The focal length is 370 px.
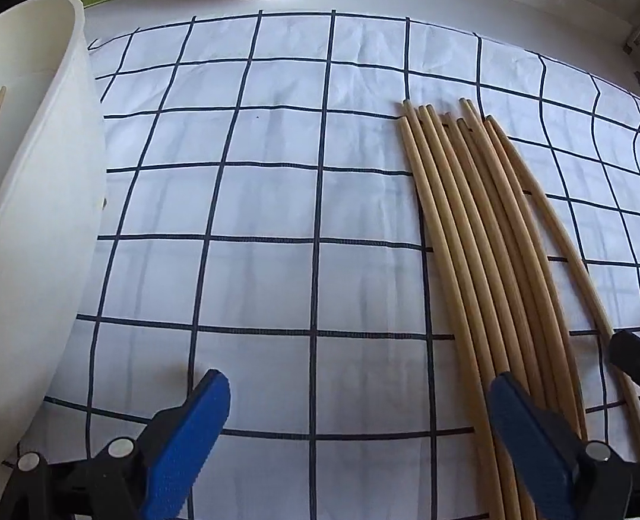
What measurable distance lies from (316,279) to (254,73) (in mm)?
130

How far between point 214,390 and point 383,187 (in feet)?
0.377

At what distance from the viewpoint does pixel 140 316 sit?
5.44 inches

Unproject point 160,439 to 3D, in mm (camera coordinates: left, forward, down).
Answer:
(41, 77, 44)

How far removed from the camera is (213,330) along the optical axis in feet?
0.450

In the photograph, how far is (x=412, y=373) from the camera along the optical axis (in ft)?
0.437

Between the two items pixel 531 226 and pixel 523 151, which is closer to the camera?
pixel 531 226

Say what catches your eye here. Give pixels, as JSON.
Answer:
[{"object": "white tray", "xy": [34, 234]}]

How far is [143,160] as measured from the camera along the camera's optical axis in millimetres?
170

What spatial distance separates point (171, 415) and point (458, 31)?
253mm

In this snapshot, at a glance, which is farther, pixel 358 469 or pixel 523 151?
pixel 523 151

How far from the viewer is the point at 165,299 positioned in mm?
142

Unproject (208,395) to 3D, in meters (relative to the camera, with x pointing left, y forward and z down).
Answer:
(0.034, 0.100, 0.040)

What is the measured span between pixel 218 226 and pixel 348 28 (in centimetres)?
14.9

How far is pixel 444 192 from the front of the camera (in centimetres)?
16.3

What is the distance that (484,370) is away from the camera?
13.1 cm

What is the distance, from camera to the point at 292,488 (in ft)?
0.375

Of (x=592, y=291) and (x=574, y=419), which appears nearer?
(x=574, y=419)
